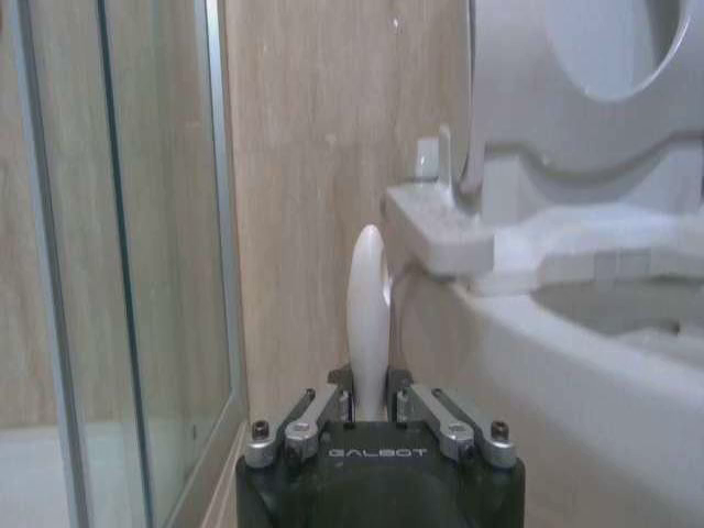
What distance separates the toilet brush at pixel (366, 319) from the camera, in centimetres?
17 cm.
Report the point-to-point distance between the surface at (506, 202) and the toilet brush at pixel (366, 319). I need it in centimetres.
39 cm.
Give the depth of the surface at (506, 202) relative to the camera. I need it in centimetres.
49 cm.
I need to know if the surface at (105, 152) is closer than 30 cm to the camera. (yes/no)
No.
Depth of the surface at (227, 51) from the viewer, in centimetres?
78 cm.
